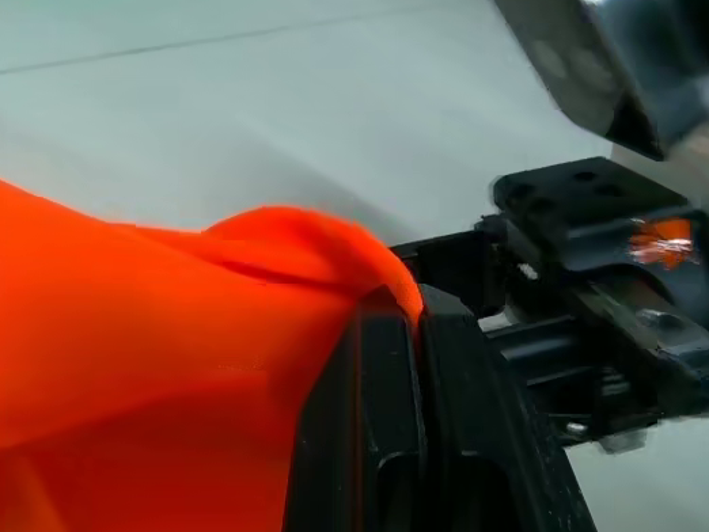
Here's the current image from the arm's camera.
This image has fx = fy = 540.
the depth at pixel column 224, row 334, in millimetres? Maybe 103 millimetres.
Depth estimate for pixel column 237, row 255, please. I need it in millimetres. 103 millimetres from the camera.
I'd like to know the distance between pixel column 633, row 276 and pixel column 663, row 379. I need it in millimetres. Close to 24 millimetres.
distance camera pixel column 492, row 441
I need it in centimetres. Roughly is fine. Maybe 6 centimetres.
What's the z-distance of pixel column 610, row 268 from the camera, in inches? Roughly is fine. It's 4 inches away.
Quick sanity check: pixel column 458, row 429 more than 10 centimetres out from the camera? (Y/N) N
